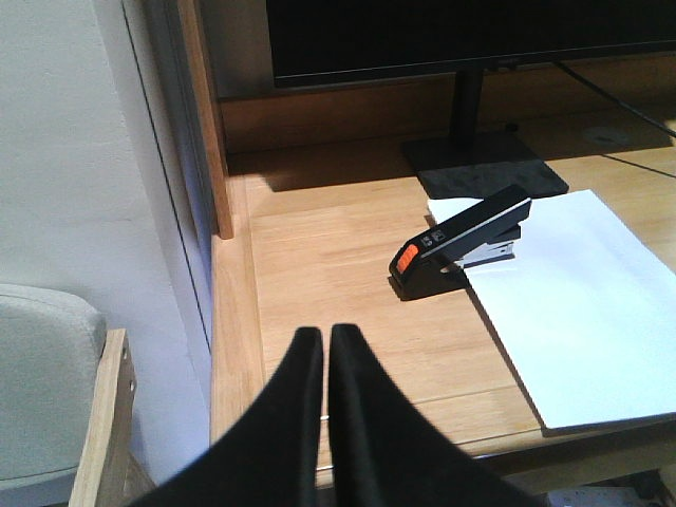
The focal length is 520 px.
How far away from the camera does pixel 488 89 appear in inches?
32.00

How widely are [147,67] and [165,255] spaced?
20.6 cm

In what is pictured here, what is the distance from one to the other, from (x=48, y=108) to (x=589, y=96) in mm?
788

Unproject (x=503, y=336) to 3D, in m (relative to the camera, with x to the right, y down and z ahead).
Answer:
(0.155, 0.092, 0.457)

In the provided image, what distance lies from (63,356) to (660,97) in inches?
38.06

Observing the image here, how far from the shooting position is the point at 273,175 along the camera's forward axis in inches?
28.40

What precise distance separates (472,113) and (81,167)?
50.5 centimetres

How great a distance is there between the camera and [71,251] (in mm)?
564

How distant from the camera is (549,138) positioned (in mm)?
779

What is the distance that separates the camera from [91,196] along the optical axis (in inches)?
20.92

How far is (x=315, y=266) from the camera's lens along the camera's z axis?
21.79 inches

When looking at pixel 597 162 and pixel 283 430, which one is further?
pixel 597 162

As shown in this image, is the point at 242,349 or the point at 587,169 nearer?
the point at 242,349

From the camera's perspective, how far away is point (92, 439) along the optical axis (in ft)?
1.51

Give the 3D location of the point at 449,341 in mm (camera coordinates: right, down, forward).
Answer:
(109, 97, 459)

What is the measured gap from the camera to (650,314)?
0.47 m

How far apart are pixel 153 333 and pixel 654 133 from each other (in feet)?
2.50

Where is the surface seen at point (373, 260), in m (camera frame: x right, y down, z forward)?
(0.051, 0.031, 0.560)

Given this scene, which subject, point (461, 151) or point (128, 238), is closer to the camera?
point (128, 238)

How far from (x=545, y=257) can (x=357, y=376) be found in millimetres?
509

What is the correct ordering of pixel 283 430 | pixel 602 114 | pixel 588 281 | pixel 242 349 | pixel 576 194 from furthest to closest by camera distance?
pixel 602 114, pixel 576 194, pixel 588 281, pixel 242 349, pixel 283 430

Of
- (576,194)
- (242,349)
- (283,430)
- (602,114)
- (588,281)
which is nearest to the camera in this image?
(283,430)

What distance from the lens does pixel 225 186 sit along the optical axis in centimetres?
56.8
